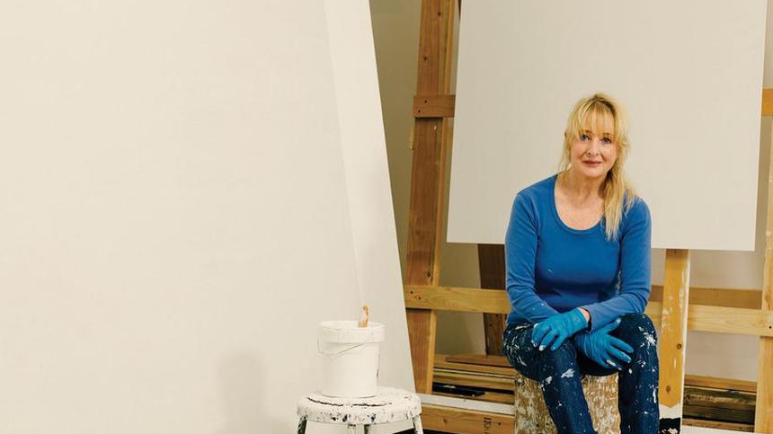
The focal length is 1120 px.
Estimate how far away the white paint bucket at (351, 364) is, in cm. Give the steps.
Opposite edges: (351, 320), (351, 399)
Real span ≈ 20.5 cm
Span in pixels = 399 − 320 = 79 px
Depth = focal length × real span / span in pixels = 1120 × 20.5 / 79 = 290.6 cm
